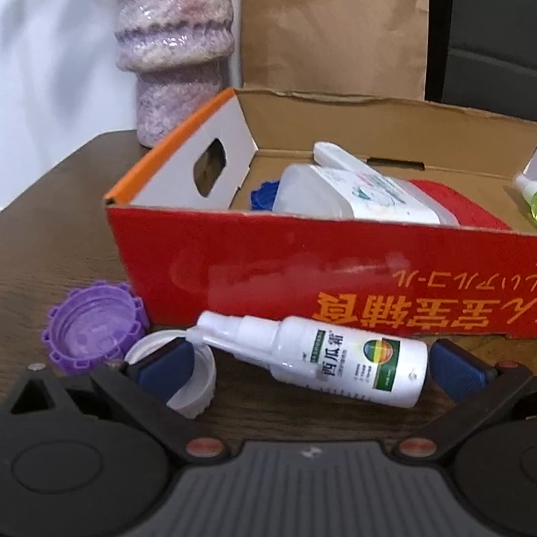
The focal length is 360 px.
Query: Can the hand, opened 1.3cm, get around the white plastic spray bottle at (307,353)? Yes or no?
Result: No.
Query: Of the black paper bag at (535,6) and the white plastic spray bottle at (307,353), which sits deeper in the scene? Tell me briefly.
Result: Farther: the black paper bag
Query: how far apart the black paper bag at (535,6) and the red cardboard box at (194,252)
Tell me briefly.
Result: My estimate is 38.9cm.
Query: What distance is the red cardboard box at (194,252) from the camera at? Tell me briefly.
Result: It's about 14.0cm away.
